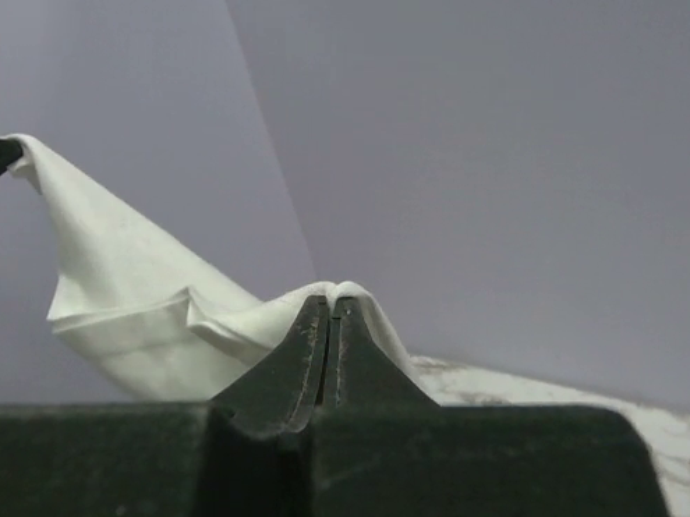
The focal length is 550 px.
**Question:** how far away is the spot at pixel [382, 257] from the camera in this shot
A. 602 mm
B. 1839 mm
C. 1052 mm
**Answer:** C. 1052 mm

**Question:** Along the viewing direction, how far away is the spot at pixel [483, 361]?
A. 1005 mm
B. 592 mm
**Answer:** A. 1005 mm

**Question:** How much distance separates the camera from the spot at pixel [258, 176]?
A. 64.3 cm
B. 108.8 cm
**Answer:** B. 108.8 cm

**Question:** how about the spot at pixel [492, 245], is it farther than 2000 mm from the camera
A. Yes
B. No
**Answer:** B. No

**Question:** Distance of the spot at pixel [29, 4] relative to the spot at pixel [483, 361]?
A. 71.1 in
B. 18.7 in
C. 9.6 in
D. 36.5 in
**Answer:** D. 36.5 in

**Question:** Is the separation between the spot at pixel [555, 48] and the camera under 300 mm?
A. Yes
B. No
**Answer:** B. No

